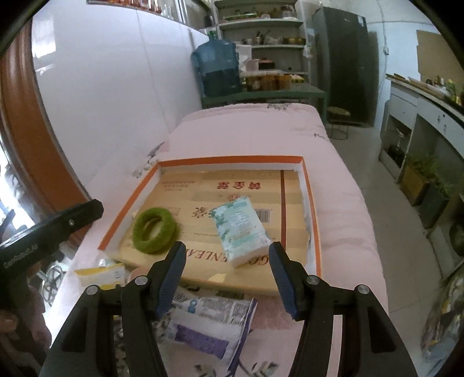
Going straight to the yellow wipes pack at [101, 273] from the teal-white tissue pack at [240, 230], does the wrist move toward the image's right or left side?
left

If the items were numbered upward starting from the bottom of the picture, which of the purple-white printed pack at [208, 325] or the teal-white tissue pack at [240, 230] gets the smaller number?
the purple-white printed pack

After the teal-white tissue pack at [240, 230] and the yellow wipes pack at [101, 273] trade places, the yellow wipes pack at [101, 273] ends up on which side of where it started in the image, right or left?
right

